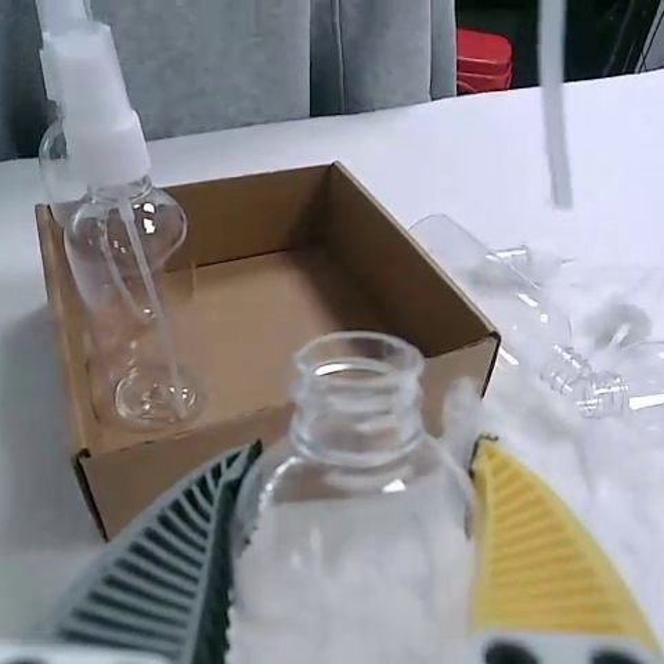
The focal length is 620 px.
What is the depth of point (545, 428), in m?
0.285
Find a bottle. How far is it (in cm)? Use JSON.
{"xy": [356, 526], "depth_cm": 11.1}
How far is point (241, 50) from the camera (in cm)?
49.8
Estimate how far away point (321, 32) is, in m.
0.552
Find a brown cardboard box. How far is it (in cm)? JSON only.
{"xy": [300, 256], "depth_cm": 39.4}
